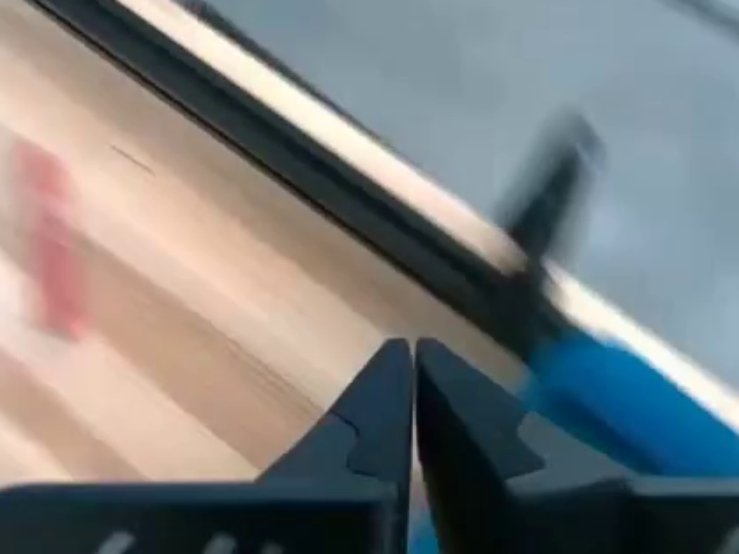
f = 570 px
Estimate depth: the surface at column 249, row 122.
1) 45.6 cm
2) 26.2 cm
2) 26.2 cm
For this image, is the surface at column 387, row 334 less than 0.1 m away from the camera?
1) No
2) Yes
1) No
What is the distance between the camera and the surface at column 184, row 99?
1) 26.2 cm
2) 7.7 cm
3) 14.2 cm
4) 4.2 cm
1) 26.2 cm
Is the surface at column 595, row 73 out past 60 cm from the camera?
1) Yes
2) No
1) Yes
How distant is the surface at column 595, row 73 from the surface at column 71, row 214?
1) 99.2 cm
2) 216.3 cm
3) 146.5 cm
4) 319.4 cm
1) 99.2 cm
